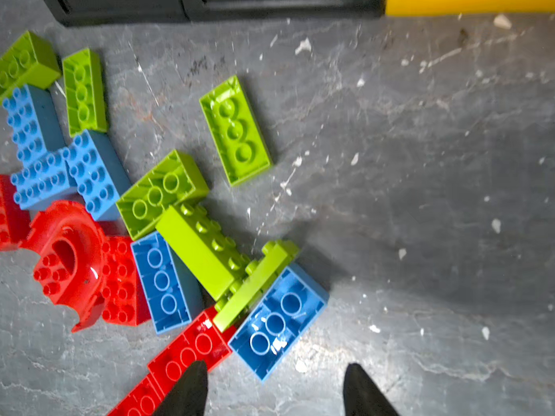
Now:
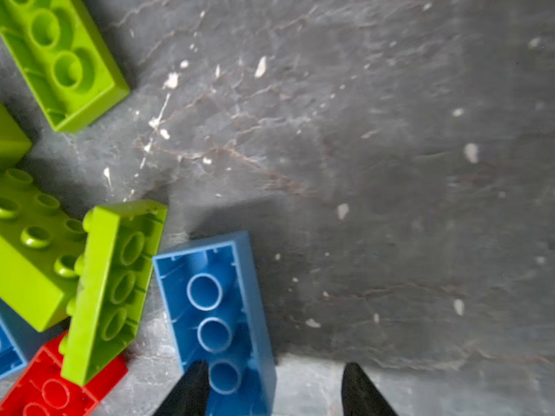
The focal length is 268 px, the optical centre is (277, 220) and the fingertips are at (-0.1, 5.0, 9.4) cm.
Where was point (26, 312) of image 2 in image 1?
[209, 287]
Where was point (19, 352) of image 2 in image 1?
[188, 312]
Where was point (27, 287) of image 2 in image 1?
[213, 273]
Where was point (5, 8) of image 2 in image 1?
[213, 117]
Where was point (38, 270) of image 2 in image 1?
[222, 264]
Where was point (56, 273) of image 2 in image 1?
[229, 267]
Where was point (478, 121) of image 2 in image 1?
[501, 205]
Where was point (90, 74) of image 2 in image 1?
[253, 155]
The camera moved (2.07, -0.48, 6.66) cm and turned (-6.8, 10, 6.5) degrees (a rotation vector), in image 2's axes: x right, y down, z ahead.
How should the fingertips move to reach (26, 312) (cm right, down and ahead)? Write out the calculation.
Same point in image 1: (209, 287)
Lens distortion: small
With the camera's turn undone = (209, 287) rotated by (6.8, -10, -6.5) degrees = (166, 267)
Disparity in x = 166 - 26 = 140 px
Pixels from centre = 166 - 277 = -111 px
Depth = (focal length * move right - pixels from centre * move ahead) / disparity = (268 * 2.07 - (-111) * 6.66) / 140 = (554.76 - (-739.26)) / 140 = 1294.02 / 140 = 9.2 cm
Right of the camera: about -8.6 cm
Down from the camera: about 2.9 cm
Offset = (right, down, depth) - fingertips = (-8.6, 2.9, 9.2) - (-0.1, 5.0, 9.4) = (-8.5, -2.1, -0.2) cm
Between the fingers? no
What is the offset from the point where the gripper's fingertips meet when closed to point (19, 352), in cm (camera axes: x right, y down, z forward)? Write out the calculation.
Same point in image 1: (188, 312)
Lens distortion: small
With the camera's turn undone = (188, 312) rotated by (6.8, -10, -6.5) degrees = (147, 295)
Disparity in x = 147 - 19 = 128 px
Pixels from centre = 147 - 277 = -130 px
Depth = (focal length * move right - pixels from centre * move ahead) / disparity = (268 * 2.07 - (-130) * 6.66) / 128 = (554.76 - (-865.8)) / 128 = 1420.56 / 128 = 11.1 cm
Right of the camera: about -10.7 cm
Down from the camera: about 5.1 cm
Offset = (right, down, depth) - fingertips = (-10.7, 5.1, 11.1) - (-0.1, 5.0, 9.4) = (-10.6, 0.1, 1.7) cm
Between the fingers? no
